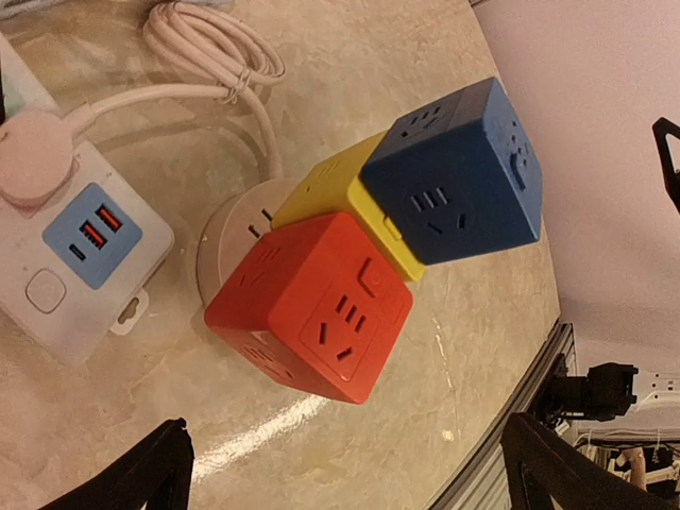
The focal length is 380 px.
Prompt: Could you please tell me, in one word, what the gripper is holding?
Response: Nothing

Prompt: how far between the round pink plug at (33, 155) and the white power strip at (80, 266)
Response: around 49 mm

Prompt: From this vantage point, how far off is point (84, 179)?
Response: around 132 mm

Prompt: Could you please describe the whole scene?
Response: Red, yellow and blue cubes with socket slots are grouped together on a shiny, marbled beige surface, beside a round white base with slots. To the left is a white power strip with USB ports and a round plug, and a coiled pale cable lies near the top. Dark gripper fingers are visible at the bottom edge, with a pale wall and some equipment to the right.

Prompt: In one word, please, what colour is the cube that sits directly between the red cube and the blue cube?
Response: Yellow

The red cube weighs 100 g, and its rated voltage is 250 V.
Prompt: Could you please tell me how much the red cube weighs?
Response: The red cube weighs 100 g.

